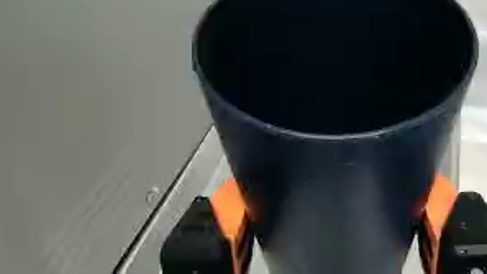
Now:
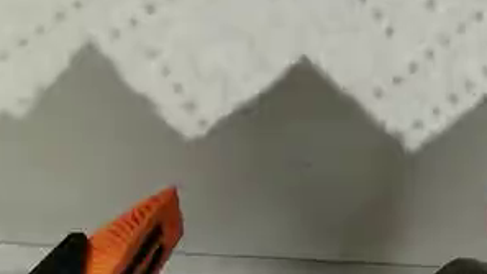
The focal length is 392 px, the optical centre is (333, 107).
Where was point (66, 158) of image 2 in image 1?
out of view
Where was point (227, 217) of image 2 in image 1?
out of view
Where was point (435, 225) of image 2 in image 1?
out of view
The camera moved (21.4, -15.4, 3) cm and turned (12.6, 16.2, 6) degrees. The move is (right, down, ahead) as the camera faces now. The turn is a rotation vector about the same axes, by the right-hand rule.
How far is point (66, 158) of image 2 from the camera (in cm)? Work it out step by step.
Same point in image 1: out of view, so can't triangulate
Estimated depth ≈ 32.6 cm
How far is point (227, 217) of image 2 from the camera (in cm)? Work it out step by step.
Same point in image 1: out of view, so can't triangulate
Estimated depth ≈ 36.1 cm
